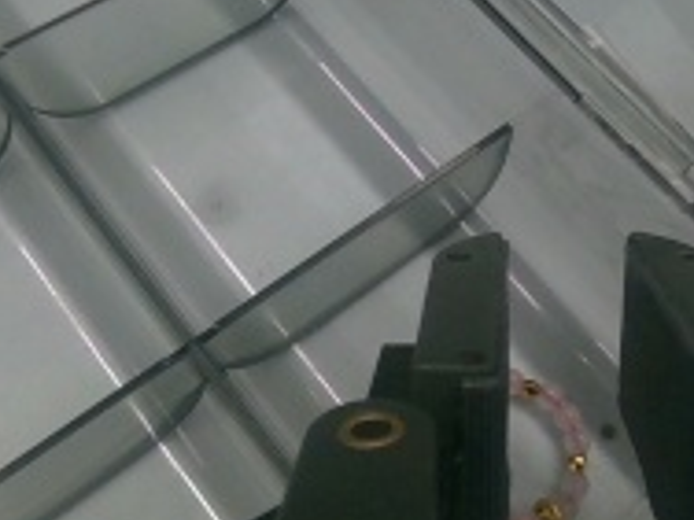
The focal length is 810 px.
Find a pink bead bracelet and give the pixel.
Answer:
(555, 455)

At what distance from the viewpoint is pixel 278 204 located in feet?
0.491

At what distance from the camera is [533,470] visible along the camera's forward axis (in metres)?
0.130

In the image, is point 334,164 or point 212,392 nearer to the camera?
point 212,392

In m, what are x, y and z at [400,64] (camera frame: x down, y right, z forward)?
(-0.038, 0.011, 0.155)

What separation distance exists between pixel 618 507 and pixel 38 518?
89 mm

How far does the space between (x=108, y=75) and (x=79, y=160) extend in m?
0.016

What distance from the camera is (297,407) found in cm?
13.3

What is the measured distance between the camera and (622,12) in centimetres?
16.5

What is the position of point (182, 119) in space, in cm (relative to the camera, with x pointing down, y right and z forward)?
(-2.6, -3.0, 15.7)

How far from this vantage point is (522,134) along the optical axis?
5.13 inches

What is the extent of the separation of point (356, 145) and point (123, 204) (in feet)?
0.140

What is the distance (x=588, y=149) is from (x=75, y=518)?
96mm

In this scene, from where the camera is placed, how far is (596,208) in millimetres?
123

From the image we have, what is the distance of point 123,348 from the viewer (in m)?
0.140

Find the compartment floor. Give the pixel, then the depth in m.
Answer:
(256,200), 0.150 m

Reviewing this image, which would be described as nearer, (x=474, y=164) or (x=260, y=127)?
(x=474, y=164)

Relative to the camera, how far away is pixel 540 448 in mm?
131
